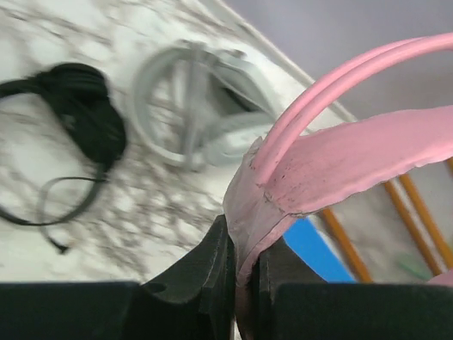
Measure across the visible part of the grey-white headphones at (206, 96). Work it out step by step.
Real span ~ 17.3 cm
Endpoints: (154, 152), (242, 59)
Span in the image = sqrt((242 - 154)**2 + (152 - 59)**2) = 128 px
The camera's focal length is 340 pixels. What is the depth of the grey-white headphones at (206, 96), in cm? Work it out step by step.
Depth = focal length * real span / span in the image = 340 * 17.3 / 128 = 46.0 cm
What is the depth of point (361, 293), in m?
0.03
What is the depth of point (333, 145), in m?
0.13
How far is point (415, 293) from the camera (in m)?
0.03
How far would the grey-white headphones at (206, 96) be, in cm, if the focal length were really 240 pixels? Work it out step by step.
Depth = focal length * real span / span in the image = 240 * 17.3 / 128 = 32.4 cm
